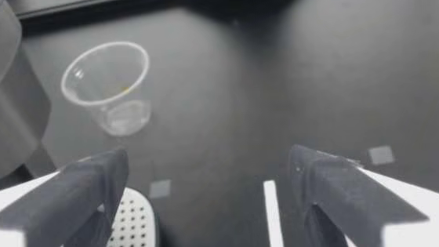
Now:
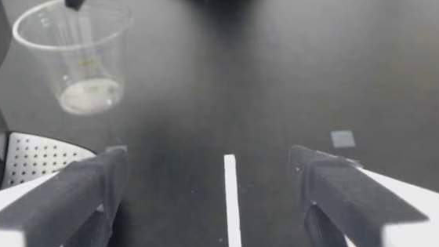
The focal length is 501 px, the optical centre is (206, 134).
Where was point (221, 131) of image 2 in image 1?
[259, 157]
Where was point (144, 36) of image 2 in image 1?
[179, 68]
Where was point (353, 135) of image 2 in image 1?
[392, 151]
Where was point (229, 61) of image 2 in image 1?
[262, 85]
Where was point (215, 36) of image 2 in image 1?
[248, 61]
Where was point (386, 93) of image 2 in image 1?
[424, 103]
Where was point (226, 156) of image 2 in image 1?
[265, 183]
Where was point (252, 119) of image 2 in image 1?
[289, 143]
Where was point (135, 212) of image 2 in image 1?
[182, 245]
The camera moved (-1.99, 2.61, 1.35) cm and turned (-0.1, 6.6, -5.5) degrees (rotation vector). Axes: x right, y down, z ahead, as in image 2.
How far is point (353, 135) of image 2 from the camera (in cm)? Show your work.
In image 1: (392, 151)
Lens distortion: small
Corrected for the turn = (392, 151) rotated by (0.1, -6.6, 5.5) degrees = (327, 164)
Shift in y = 164 - 135 = 29 px
Pixels from centre = 164 - 134 = 30 px
Depth = (focal length * move down - pixels from centre * move ahead) / shift = (501 * 2.61 - 30 * 1.35) / 29 = (1307.61 - 40.5) / 29 = 1267.11 / 29 = 43.7 cm
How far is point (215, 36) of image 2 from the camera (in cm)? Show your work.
In image 1: (248, 61)
Lens distortion: small
Corrected for the turn = (248, 61) rotated by (0.1, -6.6, 5.5) degrees = (197, 62)
Shift in y = 62 - 36 = 26 px
Pixels from centre = 62 - 134 = -72 px
Depth = (focal length * move down - pixels from centre * move ahead) / shift = (501 * 2.61 - (-72) * 1.35) / 26 = (1307.61 - (-97.2)) / 26 = 1404.81 / 26 = 54.0 cm
